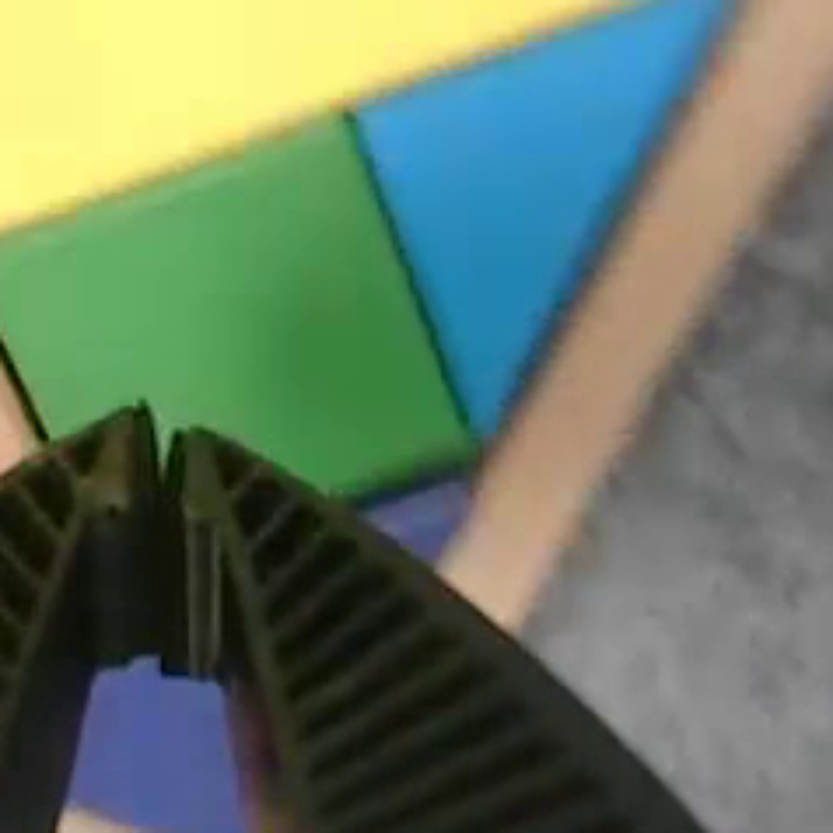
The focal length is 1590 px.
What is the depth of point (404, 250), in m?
0.145
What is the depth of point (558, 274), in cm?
14.6
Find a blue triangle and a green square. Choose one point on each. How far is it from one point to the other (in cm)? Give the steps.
Blue triangle: pixel (505, 159), depth ≈ 14.3 cm
Green square: pixel (232, 295), depth ≈ 14.5 cm
Gap in the image plane ≈ 2.7 cm
Depth gap = 14.5 - 14.3 = 0.2 cm
Straight-line distance = √(gap in the image plane² + depth gap²) = √(2.7² + 0.2²) = 2.7 cm
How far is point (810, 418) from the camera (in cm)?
15.7
